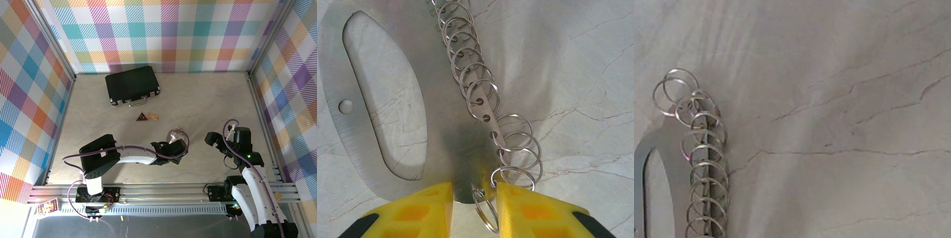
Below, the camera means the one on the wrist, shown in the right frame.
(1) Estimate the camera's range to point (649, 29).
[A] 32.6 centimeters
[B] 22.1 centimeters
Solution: A
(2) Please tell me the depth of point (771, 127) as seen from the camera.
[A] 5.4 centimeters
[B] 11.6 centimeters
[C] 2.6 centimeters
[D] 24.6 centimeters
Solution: D
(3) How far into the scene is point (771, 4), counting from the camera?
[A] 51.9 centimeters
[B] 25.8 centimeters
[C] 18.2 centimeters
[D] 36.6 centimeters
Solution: B
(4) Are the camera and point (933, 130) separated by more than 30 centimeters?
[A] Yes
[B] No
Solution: B
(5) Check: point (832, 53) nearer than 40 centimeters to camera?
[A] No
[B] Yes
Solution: B
